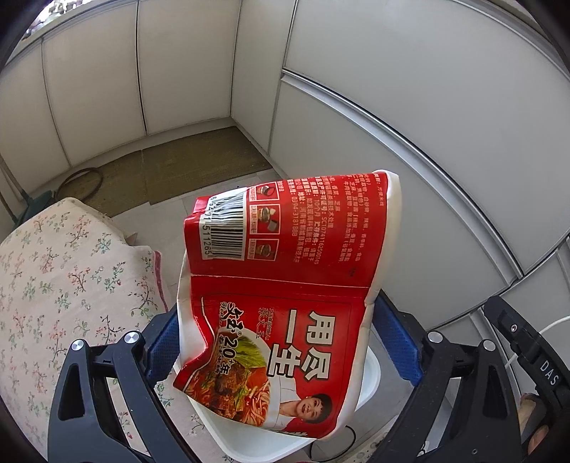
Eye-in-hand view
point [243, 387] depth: 7 cm
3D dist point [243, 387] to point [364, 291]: 7 cm
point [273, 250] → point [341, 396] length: 7 cm
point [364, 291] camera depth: 9 cm
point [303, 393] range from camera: 7 cm
